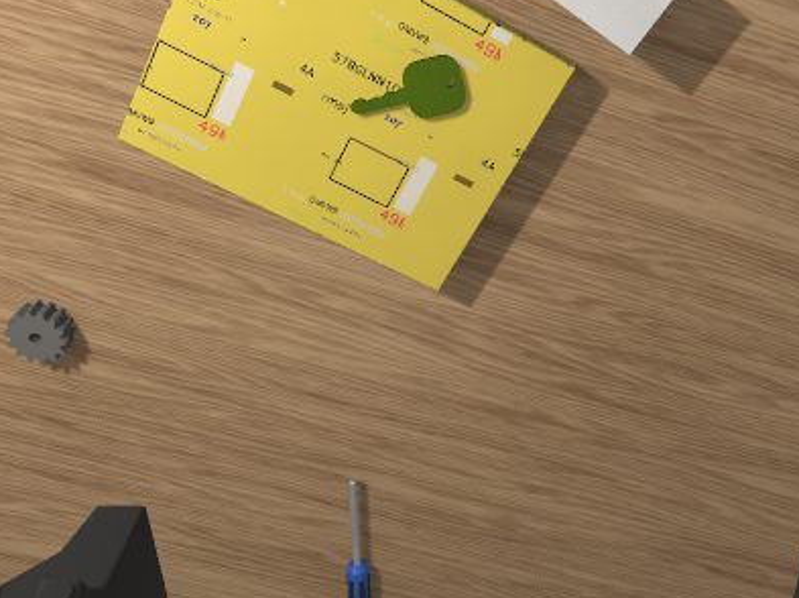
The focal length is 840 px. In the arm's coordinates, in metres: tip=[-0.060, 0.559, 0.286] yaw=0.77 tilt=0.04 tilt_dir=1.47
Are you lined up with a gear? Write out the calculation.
Gear: at (39, 332)
Where the gripper would land: (457, 91)
Offset right in the picture ≈ -0.238 m
Offset up in the picture ≈ -0.140 m
Picture right, in the arm's axes = (cos(yaw), sin(yaw)) = (cos(0.77), sin(0.77)) = (0.718, 0.696)
Picture up, in the arm's axes = (-sin(yaw), cos(yaw)) = (-0.696, 0.718)
Move = offset right * picture right + offset up * picture up = -0.238 * (0.718, 0.696) + (-0.140) * (-0.696, 0.718) = (-0.073, -0.266) m
Target = tip + move = (-0.060, 0.559) + (-0.073, -0.266) = (-0.133, 0.293) m
Distance to move = sqrt((-0.073)^2 + (-0.266)^2) = 0.276 m
Lined up (within 0.02 m)? 0.276 >= 0.02, so no
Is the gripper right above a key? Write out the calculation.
Key: at (421, 90)
Where the gripper would land: (457, 91)
Offset right in the picture ≈ -0.016 m
Offset up in the picture ≈ 0.000 m
Picture right, in the arm's axes = (cos(yaw), sin(yaw)) = (cos(0.77), sin(0.77)) = (0.718, 0.696)
Picture up, in the arm's axes = (-sin(yaw), cos(yaw)) = (-0.696, 0.718)
Move = offset right * picture right + offset up * picture up = -0.016 * (0.718, 0.696) + 0.000 * (-0.696, 0.718) = (-0.011, -0.011) m
Target = tip + move = (-0.060, 0.559) + (-0.011, -0.011) = (-0.071, 0.548) m
Distance to move = sqrt((-0.011)^2 + (-0.011)^2) = 0.016 m
Lined up (within 0.02 m)? 0.016 < 0.02, so yes
